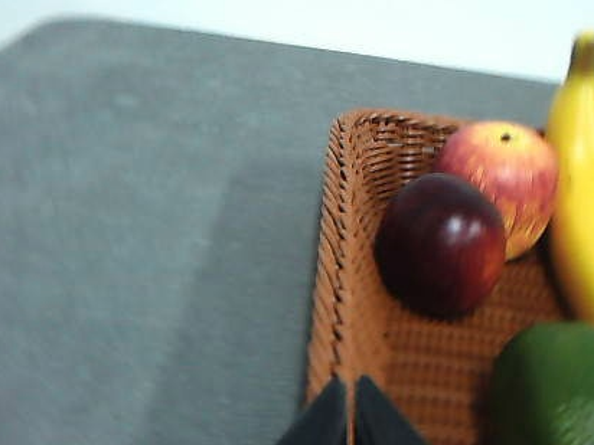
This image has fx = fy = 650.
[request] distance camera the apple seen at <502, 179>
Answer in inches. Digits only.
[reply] 13.0
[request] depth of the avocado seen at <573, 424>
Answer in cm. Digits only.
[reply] 20.9
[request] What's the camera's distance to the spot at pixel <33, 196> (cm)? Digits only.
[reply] 39.8
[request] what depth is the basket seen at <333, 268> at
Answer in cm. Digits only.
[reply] 26.0
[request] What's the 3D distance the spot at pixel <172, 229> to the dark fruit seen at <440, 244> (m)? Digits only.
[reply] 0.163
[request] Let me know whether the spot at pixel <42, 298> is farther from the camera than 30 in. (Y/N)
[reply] N
